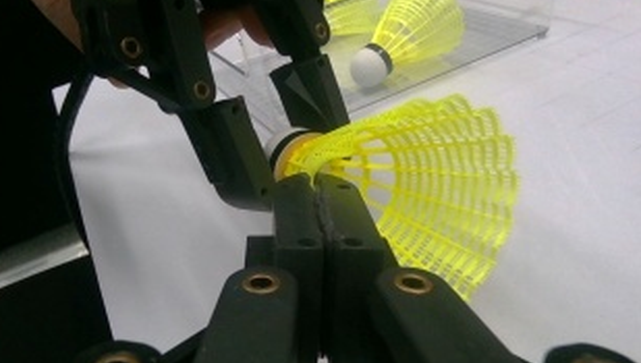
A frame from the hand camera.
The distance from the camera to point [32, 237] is 112.3 cm.
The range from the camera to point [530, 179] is 24.1 cm.
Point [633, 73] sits 31.8 cm from the camera.
